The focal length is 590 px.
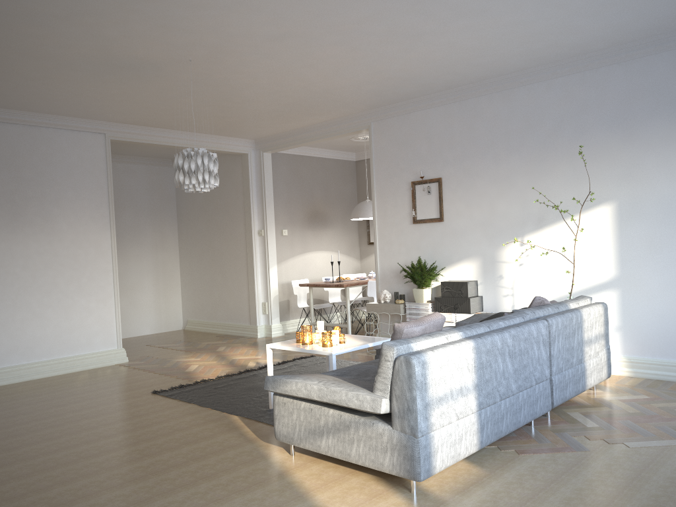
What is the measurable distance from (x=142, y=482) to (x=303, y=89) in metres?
3.93

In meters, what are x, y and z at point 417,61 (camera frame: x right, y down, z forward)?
(0.68, -1.73, 5.04)

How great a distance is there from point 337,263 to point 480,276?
3.84 meters

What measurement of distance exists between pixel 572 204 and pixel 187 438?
3811mm

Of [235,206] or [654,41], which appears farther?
[235,206]

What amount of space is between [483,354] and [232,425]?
1.93 metres

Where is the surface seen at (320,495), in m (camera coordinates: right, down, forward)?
(-0.09, 1.15, 2.90)

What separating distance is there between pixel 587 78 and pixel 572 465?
11.5ft

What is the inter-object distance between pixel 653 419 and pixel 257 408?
277cm

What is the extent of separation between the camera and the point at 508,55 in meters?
5.00

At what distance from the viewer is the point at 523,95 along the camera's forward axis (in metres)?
5.56

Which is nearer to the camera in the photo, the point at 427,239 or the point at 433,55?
the point at 433,55

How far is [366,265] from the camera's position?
9848 millimetres

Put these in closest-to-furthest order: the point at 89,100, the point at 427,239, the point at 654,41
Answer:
1. the point at 654,41
2. the point at 89,100
3. the point at 427,239

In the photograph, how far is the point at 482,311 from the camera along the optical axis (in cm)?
593

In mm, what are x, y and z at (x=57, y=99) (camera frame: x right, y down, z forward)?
(-2711, -1580, 5662)

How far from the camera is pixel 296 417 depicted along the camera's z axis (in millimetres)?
3340

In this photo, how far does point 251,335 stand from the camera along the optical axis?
8.37 m

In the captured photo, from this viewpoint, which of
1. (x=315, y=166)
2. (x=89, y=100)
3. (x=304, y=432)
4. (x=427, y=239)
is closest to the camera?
(x=304, y=432)

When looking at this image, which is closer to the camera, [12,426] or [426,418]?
[426,418]

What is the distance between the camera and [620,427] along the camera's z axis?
145 inches

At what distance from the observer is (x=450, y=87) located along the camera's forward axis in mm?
5925

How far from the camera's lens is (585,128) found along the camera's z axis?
5.18 m
